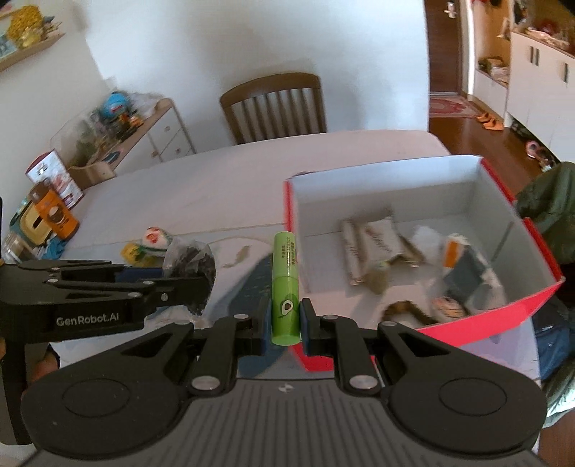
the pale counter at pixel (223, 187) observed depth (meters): 0.545
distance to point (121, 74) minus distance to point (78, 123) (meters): 0.180
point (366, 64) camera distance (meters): 0.992
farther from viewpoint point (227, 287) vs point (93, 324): point (227, 287)
